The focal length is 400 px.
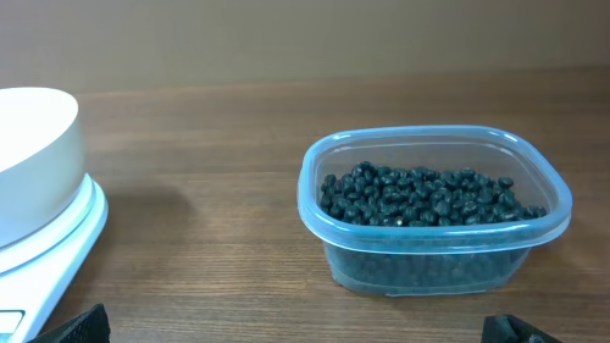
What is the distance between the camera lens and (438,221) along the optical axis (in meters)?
0.250

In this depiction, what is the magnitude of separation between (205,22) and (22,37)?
0.267 meters

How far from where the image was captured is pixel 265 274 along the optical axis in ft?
0.948

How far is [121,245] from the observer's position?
1.059 ft

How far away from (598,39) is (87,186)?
0.646 meters

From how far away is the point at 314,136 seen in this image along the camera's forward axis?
449 mm

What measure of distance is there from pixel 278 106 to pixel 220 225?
22.5 centimetres

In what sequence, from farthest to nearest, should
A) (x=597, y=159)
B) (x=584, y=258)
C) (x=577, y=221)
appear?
(x=597, y=159)
(x=577, y=221)
(x=584, y=258)

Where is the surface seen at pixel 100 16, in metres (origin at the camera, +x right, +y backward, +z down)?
(-0.280, -0.545, -0.213)

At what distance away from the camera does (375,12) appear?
0.534 meters

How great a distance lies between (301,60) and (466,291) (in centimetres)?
40.9

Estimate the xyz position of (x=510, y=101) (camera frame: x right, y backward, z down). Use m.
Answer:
(0.251, -0.487, -0.085)

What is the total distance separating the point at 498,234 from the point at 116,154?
1.307ft

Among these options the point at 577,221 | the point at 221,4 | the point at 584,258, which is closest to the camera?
the point at 584,258

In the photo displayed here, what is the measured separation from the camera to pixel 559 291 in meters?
0.261

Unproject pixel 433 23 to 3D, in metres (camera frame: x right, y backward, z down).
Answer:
(0.173, -0.539, -0.198)

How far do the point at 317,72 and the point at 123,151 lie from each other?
28.9 cm

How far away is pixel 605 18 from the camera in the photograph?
52.7 centimetres

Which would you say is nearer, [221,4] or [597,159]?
[597,159]

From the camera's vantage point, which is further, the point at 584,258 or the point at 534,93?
the point at 534,93

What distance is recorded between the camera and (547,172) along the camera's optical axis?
0.823 ft

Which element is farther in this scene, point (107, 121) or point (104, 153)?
point (107, 121)

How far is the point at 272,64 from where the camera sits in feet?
1.893
